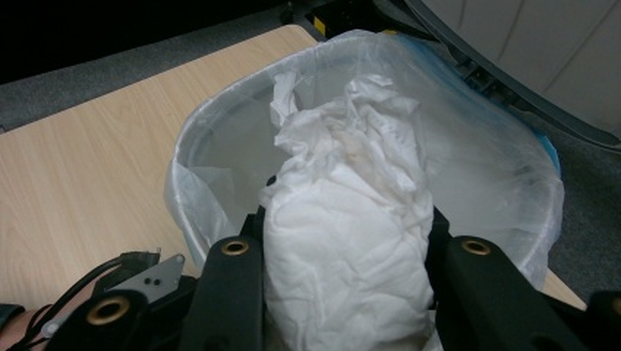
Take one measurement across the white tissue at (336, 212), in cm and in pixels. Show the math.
Physical span ≈ 4.1 cm
Edges: (267, 212), (431, 212)
Span in the image = 431 − 267 = 164 px
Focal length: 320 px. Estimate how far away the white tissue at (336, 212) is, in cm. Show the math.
Depth = focal length × physical span ÷ span in the image = 320 × 4.1 ÷ 164 = 8.0 cm
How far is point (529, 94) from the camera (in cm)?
19.3
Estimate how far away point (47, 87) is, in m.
1.244
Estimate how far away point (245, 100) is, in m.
0.212
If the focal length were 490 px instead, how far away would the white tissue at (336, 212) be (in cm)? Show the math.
Depth = focal length × physical span ÷ span in the image = 490 × 4.1 ÷ 164 = 12.2 cm
